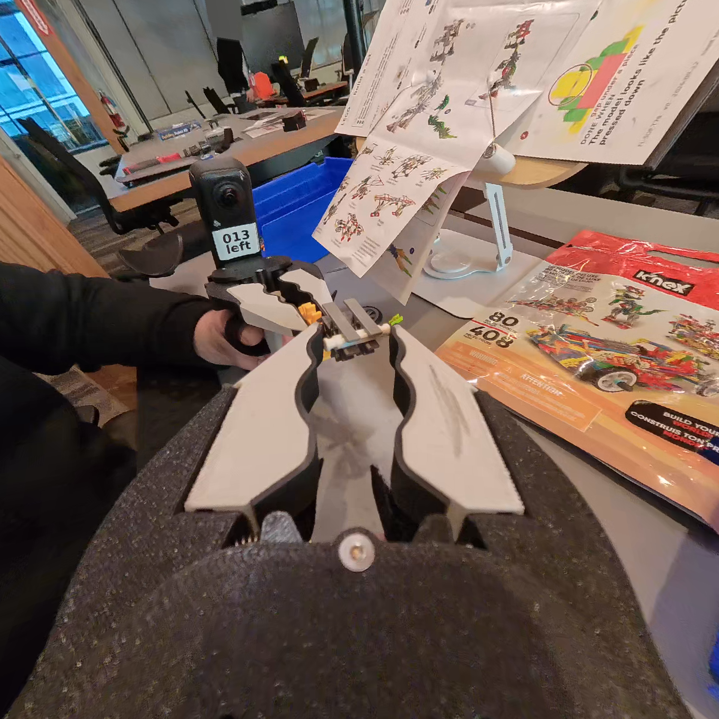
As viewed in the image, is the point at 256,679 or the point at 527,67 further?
the point at 527,67

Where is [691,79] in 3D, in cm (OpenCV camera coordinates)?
(20.9, -17.6, 19.0)

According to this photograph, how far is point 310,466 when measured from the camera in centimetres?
7.1

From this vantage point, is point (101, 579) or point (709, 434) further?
point (709, 434)

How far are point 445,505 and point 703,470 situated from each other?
266 millimetres

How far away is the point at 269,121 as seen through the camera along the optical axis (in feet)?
3.580

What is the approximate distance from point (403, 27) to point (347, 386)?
18.72 inches

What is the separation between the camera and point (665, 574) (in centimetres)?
19.0

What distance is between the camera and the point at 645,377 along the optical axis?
274 millimetres

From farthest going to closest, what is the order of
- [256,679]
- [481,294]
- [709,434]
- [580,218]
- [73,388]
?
[73,388] → [580,218] → [481,294] → [709,434] → [256,679]

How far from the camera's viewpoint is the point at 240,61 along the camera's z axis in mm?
2370

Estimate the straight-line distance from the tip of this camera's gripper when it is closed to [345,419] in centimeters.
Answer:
18.4

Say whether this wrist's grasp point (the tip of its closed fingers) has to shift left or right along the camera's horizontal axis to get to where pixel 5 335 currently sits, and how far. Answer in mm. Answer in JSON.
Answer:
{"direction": "left", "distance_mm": 390}

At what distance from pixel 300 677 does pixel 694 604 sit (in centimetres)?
27.1

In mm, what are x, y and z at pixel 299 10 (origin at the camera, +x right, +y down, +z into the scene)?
(-981, -5734, 4953)

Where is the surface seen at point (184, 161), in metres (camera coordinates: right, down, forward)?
(-0.466, -0.528, 0.803)

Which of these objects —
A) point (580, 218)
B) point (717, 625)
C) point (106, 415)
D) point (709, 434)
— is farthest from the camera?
point (106, 415)

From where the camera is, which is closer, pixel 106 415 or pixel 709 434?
pixel 709 434

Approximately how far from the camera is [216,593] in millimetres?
46

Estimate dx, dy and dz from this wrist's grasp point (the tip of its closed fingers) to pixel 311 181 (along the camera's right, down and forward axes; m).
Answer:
(-0.111, -0.392, 0.536)

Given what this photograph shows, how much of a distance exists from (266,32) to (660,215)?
6.595m

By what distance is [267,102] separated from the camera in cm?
340.7

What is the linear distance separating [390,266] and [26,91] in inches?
267.15

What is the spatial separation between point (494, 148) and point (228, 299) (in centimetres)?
26.3

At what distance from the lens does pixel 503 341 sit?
333 mm

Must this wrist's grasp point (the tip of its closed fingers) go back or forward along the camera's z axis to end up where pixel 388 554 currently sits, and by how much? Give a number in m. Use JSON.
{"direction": "back", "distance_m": 0.101}

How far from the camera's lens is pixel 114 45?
4563 millimetres
